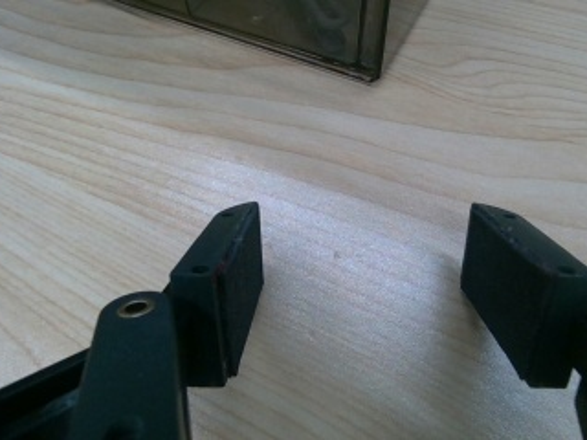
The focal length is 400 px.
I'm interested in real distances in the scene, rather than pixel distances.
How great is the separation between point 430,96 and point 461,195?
42 mm

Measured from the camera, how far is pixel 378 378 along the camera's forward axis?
9.4 cm

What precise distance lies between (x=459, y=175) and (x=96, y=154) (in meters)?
0.117

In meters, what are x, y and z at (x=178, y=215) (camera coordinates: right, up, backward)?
(-0.033, 0.001, -0.122)

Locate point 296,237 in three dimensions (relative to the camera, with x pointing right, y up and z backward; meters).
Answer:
(0.001, -0.005, -0.115)

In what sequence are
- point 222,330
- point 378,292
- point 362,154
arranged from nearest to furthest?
point 222,330 → point 378,292 → point 362,154

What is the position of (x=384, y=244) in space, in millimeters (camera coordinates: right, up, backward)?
(26, -7, -111)

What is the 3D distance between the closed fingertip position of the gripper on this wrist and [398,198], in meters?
0.019

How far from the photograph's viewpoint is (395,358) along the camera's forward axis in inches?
3.77

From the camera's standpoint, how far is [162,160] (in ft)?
0.434

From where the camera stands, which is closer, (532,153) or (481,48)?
(532,153)

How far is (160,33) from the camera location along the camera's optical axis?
0.165 meters

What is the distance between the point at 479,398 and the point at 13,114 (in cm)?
17.1

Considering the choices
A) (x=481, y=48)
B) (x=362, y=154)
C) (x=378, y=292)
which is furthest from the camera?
(x=481, y=48)

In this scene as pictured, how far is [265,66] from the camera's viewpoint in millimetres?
151

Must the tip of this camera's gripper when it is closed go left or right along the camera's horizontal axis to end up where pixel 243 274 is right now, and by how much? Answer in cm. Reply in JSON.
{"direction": "left", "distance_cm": 2.9}

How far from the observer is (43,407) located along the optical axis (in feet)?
0.210

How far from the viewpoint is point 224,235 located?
0.264ft

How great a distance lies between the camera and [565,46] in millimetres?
146

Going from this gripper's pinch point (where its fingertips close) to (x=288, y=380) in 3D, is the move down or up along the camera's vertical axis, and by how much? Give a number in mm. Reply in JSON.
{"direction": "down", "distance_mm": 32}

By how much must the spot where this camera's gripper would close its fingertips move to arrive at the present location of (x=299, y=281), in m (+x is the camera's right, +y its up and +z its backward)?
(-0.018, -0.010, 0.003)

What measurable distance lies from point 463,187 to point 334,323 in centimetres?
5.7

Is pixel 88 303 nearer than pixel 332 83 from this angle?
Yes

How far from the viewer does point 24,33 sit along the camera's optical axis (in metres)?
0.170

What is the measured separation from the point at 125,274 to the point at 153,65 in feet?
0.278

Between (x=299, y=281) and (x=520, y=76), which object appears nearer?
(x=299, y=281)
